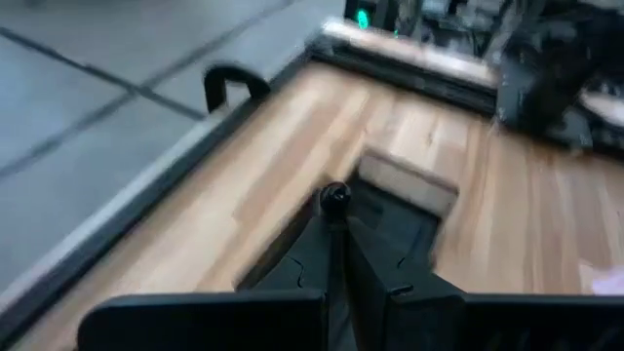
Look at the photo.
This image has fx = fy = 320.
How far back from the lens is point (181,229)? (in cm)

31.4

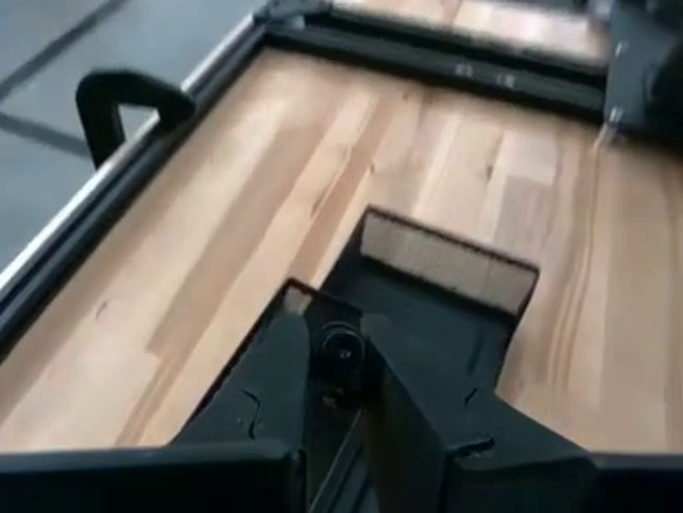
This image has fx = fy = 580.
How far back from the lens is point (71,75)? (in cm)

203.8

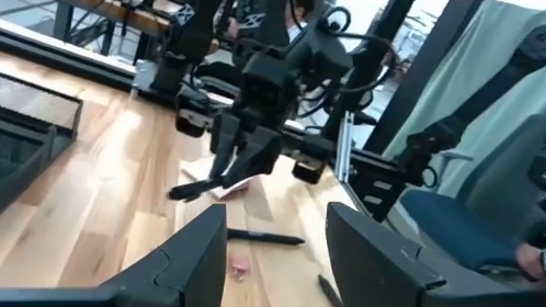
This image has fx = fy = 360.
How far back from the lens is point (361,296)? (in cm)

8.3

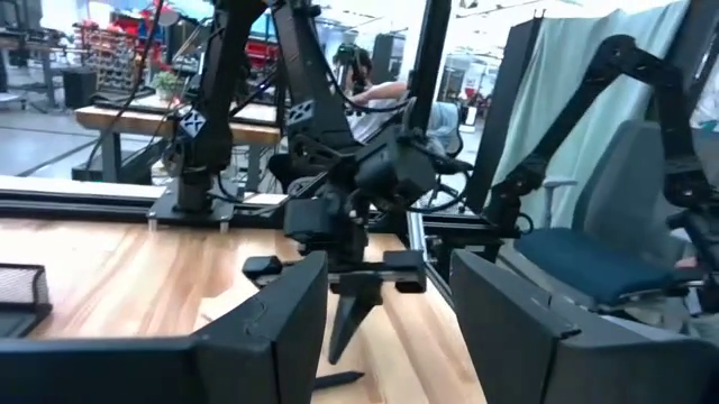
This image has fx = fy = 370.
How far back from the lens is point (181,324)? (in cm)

38.3

